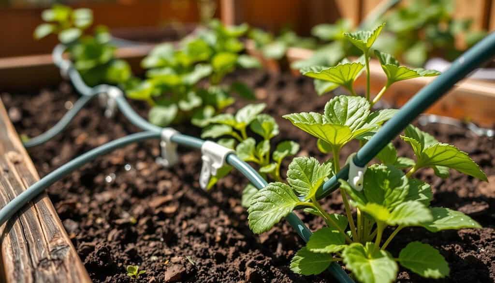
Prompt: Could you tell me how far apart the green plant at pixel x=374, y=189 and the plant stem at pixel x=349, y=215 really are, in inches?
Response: 2.4 in

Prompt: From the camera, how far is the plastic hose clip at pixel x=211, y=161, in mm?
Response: 752 mm

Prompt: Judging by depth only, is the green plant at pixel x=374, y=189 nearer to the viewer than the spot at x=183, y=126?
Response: Yes

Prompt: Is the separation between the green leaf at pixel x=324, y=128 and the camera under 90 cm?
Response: Yes

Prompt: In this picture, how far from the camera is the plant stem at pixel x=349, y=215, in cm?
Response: 64.3 cm

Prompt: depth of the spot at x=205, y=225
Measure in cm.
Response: 78.1 cm

